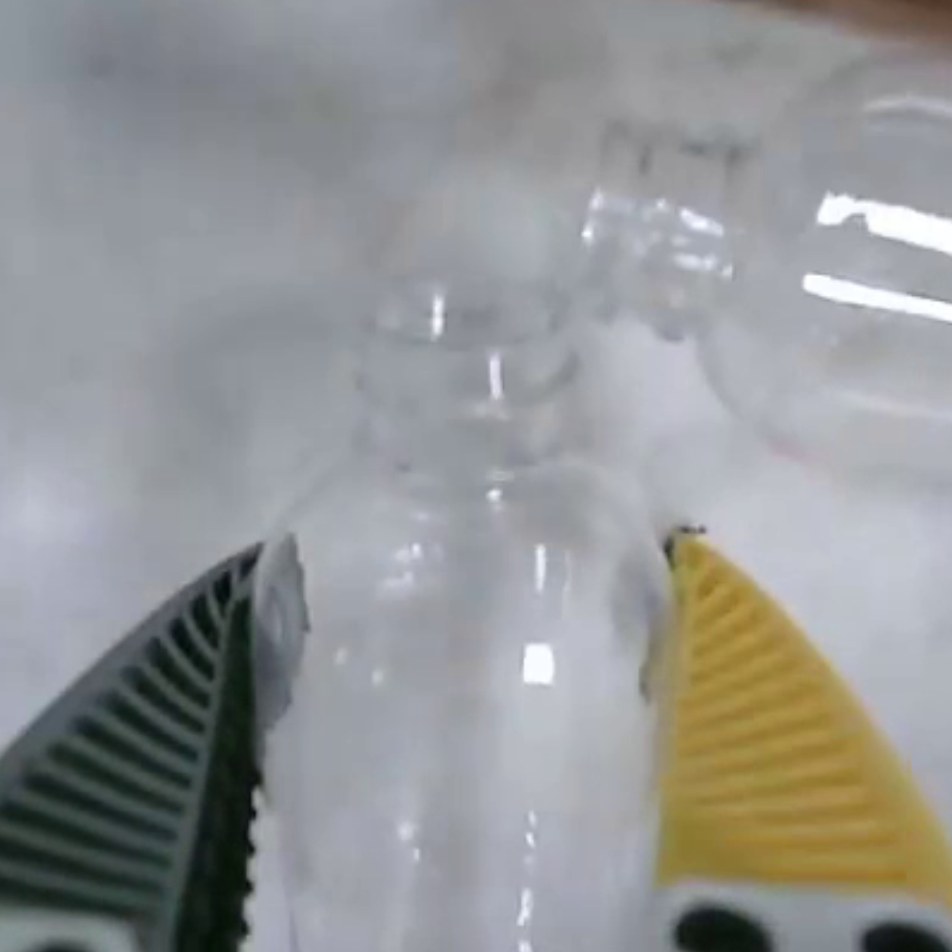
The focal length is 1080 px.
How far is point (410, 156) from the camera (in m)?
0.122
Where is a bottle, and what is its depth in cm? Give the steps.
Pixel: (922, 288)
Opposite edges: (861, 469), (930, 61)
Span in the image = √((930 − 861)² + (469 − 61)²) = 414 px
Physical span ≈ 4.9 cm
Distance from the camera = focal length × physical span / span in the image = 1080 × 4.9 / 414 = 12.8 cm
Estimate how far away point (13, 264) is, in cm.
12.6
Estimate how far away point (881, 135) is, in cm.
12.2
